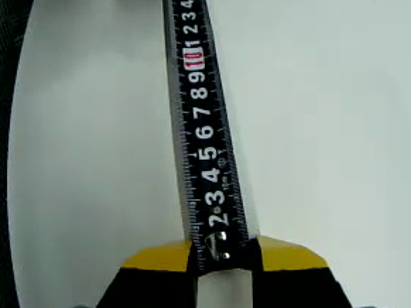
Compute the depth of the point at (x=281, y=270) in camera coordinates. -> About 8.5 centimeters.
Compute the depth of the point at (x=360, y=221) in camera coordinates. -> About 13.0 centimeters.
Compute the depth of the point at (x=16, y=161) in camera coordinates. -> About 15.3 centimeters.
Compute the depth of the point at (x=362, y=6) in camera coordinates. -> About 15.8 centimeters.
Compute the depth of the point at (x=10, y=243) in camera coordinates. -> About 14.1 centimeters.
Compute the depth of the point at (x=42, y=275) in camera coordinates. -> About 13.6 centimeters.
